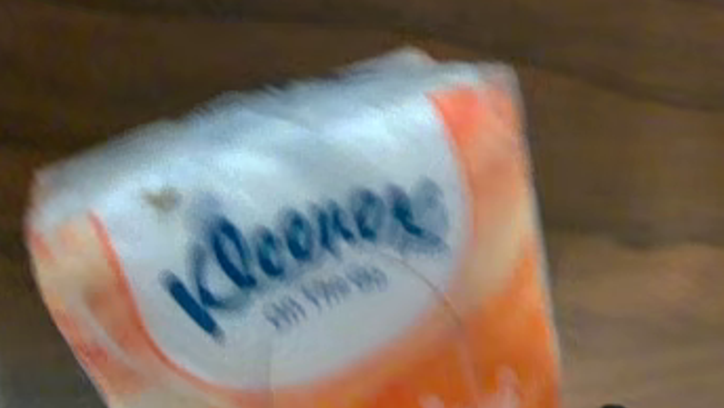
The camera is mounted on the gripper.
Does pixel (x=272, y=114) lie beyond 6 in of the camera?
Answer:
nope
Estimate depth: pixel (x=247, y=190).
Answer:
2.7 in
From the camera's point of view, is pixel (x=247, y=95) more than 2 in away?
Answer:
yep
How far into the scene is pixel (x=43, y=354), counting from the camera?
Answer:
3.6 in
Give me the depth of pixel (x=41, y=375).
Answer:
3.6 in
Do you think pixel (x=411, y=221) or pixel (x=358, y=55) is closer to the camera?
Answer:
pixel (x=411, y=221)
